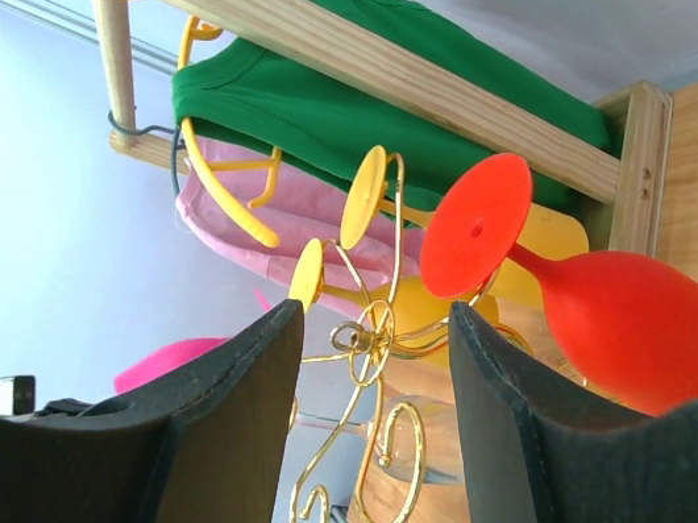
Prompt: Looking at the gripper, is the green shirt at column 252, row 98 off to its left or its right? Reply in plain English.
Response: To grasp the green shirt, the jaws have to slide left.

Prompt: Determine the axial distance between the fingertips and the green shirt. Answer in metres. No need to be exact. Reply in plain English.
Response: Along where the gripper points, the separation between its tips and the green shirt is 0.25 metres.

